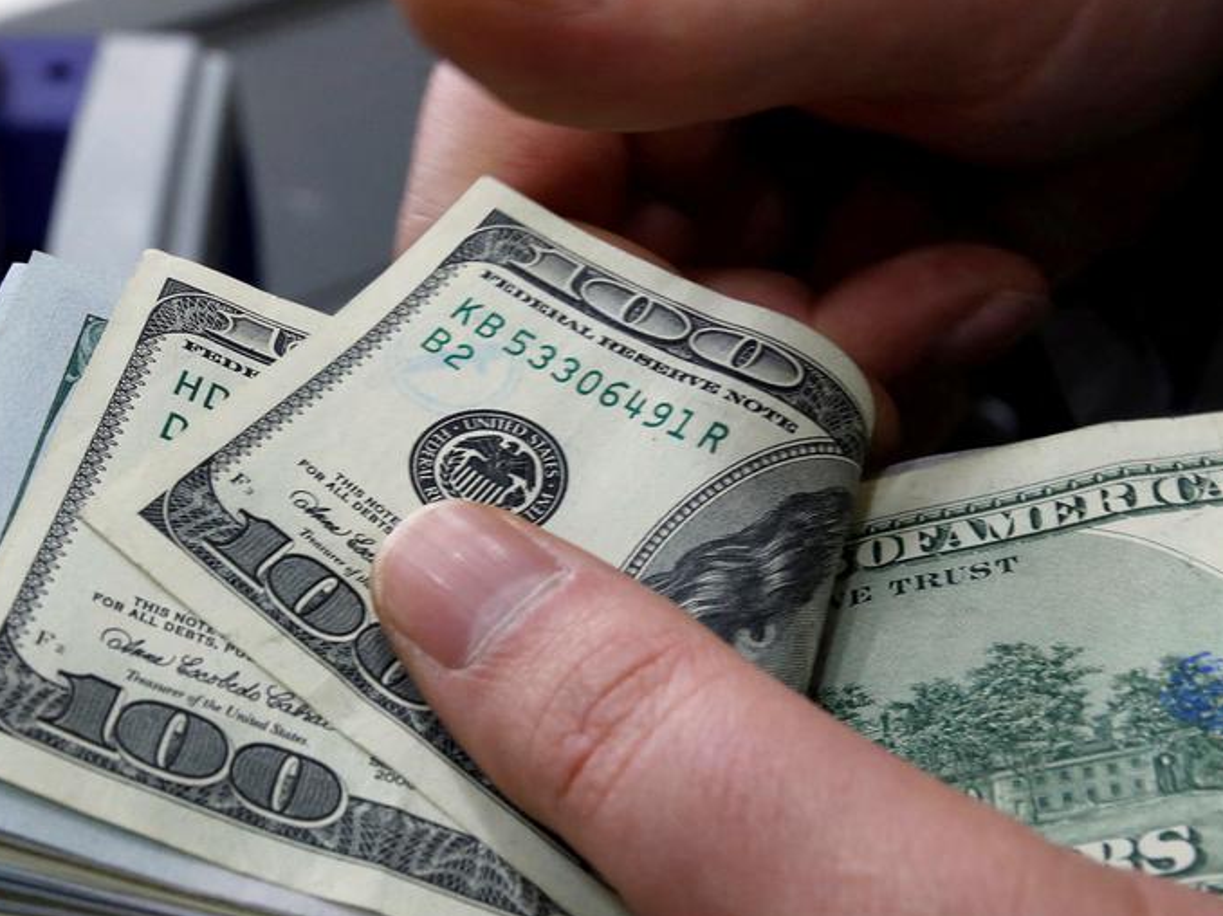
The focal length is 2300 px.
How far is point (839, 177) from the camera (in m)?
0.340
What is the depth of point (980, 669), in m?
0.267
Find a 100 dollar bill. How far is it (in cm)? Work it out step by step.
Pixel: (525, 439)
Opposite edges: (130, 556), (872, 403)
Apparent size = √((872 − 130)² + (556 − 403)²) = 758 px
Physical size ≈ 8.8 cm
Depth = focal length × physical size / apparent size = 2300 × 8.8 / 758 = 26.7 cm
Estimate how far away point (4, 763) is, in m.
0.230
